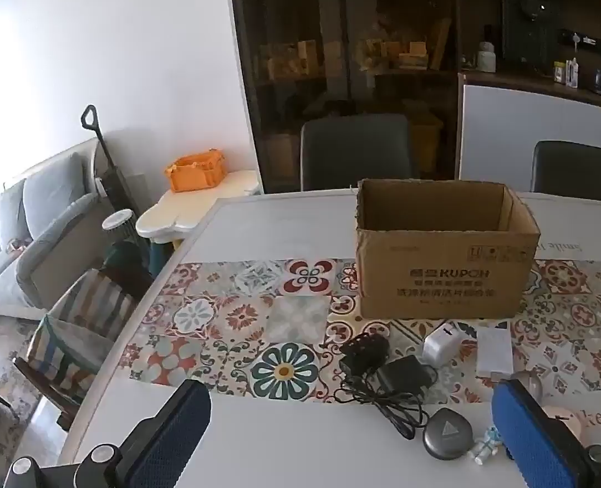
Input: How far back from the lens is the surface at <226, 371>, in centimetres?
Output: About 44.1 centimetres.
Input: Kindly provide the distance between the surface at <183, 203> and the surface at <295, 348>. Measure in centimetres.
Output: About 137.3 centimetres.
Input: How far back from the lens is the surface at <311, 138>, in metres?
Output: About 1.120 metres.
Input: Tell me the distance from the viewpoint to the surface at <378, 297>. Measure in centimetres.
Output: About 44.3 centimetres.
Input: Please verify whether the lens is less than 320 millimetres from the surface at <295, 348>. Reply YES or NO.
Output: NO.
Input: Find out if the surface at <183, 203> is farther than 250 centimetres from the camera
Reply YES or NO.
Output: NO.
